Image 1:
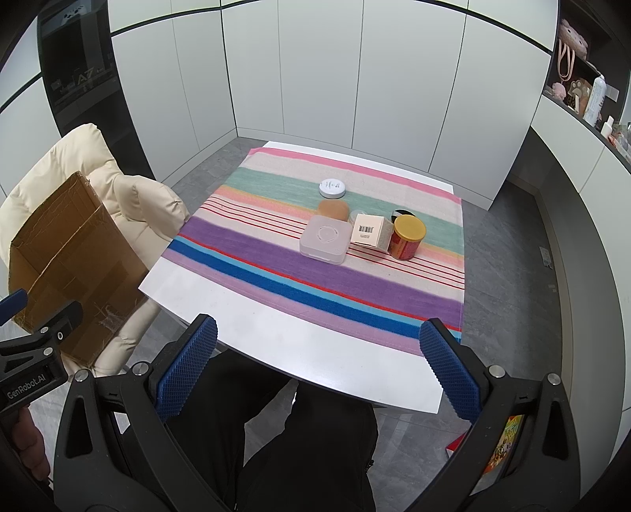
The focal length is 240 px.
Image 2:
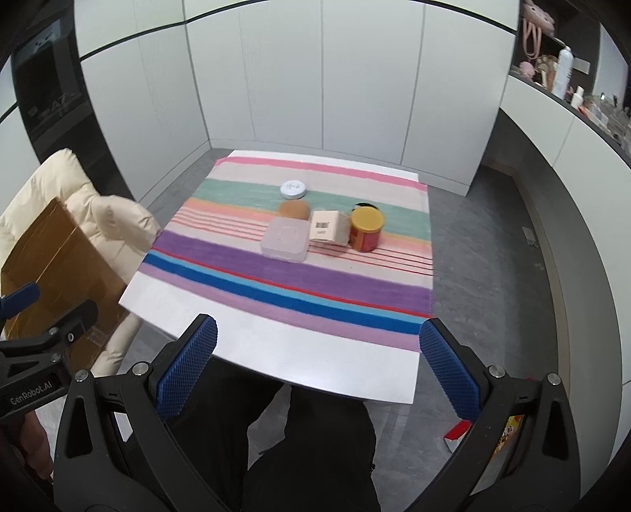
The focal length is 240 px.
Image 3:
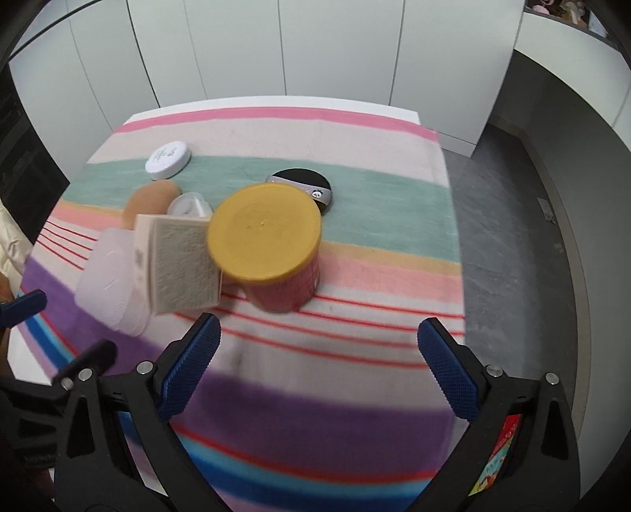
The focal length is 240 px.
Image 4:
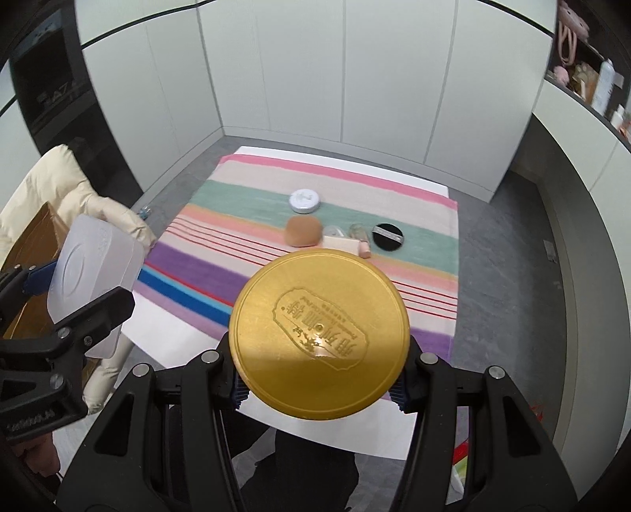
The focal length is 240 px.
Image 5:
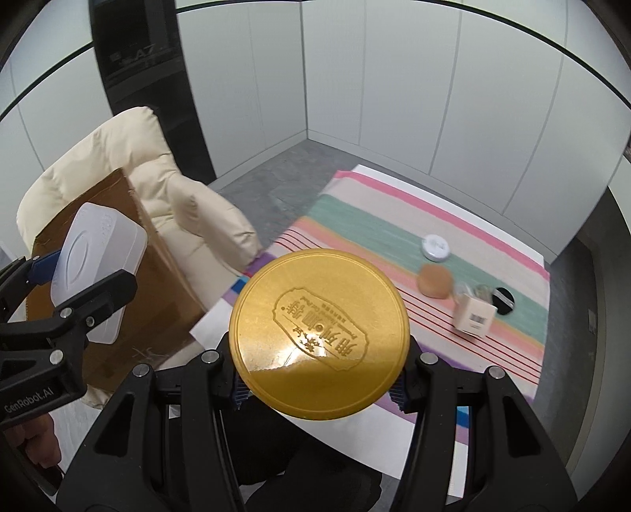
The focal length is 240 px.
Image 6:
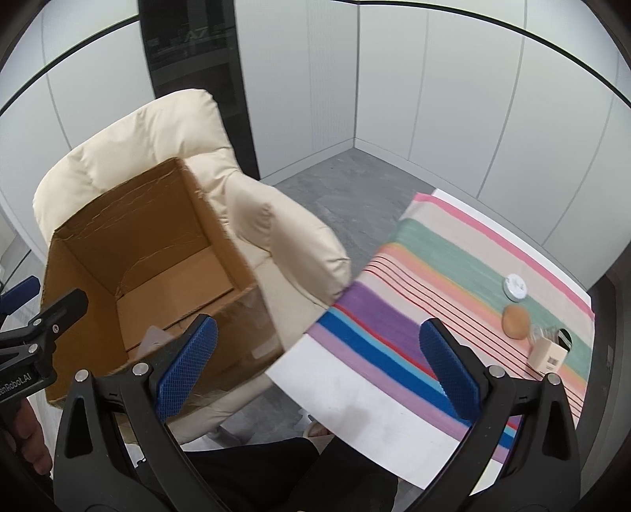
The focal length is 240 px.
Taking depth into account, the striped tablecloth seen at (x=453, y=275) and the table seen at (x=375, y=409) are 0.260 m apart.
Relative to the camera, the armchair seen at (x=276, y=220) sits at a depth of 0.396 m.
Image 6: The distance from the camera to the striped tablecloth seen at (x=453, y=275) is 0.378 m.
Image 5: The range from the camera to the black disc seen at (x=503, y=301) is 0.332 m.
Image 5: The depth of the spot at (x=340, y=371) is 0.067 m.
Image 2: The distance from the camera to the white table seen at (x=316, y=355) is 0.324 m.
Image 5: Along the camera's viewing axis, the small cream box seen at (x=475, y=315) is 0.288 m out.
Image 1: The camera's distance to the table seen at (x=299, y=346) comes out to 0.328 m.
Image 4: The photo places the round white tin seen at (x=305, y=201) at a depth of 0.453 m.
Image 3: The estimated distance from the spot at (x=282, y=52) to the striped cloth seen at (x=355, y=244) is 1.033 m.
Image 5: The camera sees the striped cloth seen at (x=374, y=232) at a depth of 0.457 m.
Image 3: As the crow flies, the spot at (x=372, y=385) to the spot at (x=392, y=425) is 0.031 m.
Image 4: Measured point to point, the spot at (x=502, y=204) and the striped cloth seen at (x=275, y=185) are 1.345 m apart.
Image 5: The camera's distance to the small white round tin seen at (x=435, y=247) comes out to 0.412 m.
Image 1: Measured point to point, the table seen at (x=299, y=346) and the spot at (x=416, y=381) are 0.179 m apart.
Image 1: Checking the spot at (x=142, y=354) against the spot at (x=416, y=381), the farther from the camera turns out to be the spot at (x=142, y=354).
